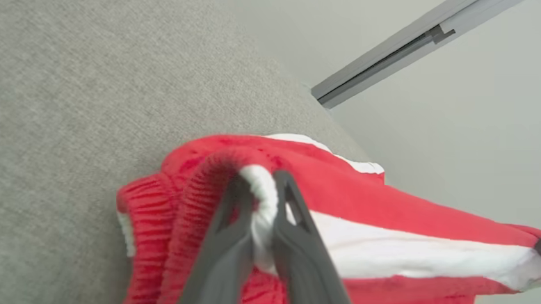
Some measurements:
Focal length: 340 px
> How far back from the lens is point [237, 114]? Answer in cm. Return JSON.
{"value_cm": 23.2}
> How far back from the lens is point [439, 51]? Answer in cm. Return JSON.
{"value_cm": 60.4}
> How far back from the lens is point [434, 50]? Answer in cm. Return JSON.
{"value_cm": 60.4}
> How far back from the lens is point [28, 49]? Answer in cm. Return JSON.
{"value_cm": 14.3}
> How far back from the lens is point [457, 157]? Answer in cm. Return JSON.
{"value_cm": 74.5}
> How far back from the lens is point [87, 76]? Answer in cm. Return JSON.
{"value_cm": 15.9}
